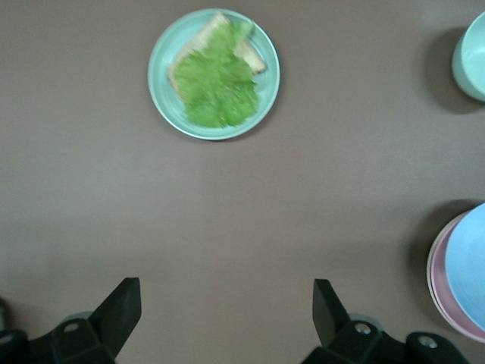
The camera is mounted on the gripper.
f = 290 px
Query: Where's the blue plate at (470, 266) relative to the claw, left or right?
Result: right
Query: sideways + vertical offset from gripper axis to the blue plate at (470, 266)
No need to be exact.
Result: 0.33 m right / 0.08 m down
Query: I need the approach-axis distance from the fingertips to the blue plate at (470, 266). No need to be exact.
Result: about 0.25 m
